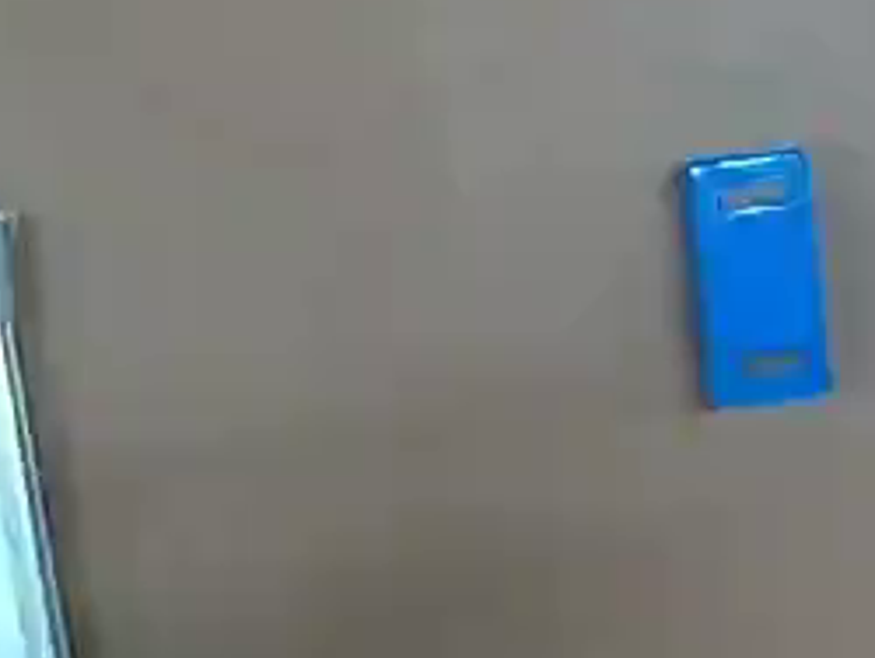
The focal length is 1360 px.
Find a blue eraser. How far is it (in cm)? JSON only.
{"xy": [750, 218], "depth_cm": 57.9}
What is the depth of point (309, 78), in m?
0.609
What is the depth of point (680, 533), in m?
0.621
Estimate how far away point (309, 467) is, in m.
0.621
